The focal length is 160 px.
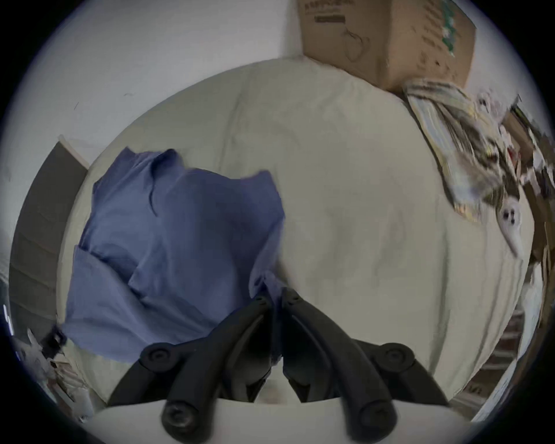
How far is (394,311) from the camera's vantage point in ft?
0.339

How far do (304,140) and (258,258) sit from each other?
0.537 feet

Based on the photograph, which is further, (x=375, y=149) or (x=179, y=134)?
(x=179, y=134)

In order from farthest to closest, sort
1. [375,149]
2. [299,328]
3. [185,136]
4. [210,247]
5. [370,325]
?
[185,136] → [375,149] → [210,247] → [370,325] → [299,328]

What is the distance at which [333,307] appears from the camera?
11.6 cm

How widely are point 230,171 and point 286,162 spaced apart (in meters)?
0.071

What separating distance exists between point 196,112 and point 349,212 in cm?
41.4

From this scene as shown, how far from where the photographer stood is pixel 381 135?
19.2 cm

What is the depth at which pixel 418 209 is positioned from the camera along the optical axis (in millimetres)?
138

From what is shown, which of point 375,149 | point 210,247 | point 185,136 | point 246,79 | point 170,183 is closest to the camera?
point 210,247

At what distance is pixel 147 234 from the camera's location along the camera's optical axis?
18.0 centimetres

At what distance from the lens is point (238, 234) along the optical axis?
15.8cm

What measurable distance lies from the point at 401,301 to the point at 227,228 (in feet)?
0.587

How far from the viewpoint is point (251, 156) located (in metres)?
0.201

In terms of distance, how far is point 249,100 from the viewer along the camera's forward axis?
29.0 cm

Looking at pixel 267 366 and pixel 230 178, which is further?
pixel 230 178

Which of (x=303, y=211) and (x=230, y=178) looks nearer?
(x=303, y=211)

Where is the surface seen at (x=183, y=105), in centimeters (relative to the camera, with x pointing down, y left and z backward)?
(-37.7, 30.4, -38.6)

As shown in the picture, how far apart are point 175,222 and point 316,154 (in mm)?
190

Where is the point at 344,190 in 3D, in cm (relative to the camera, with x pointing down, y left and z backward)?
(-3.3, -7.0, -16.0)

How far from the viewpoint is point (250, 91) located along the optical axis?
31.8 cm

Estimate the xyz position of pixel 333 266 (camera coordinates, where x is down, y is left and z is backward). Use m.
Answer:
(0.037, -0.048, -0.131)

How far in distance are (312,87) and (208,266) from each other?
405 millimetres
